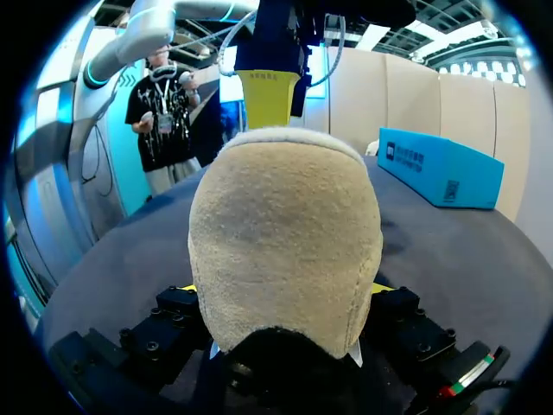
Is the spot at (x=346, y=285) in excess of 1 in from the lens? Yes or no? Yes
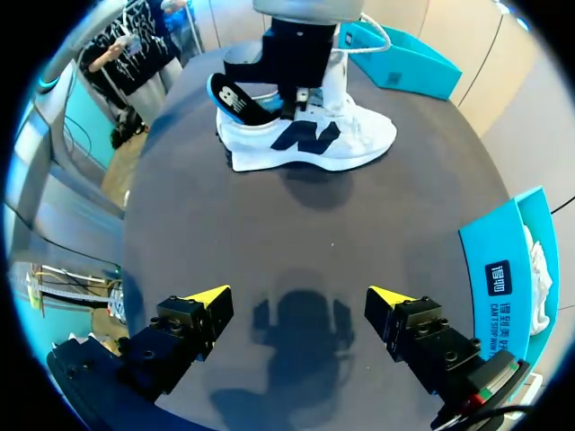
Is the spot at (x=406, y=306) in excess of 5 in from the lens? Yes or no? No
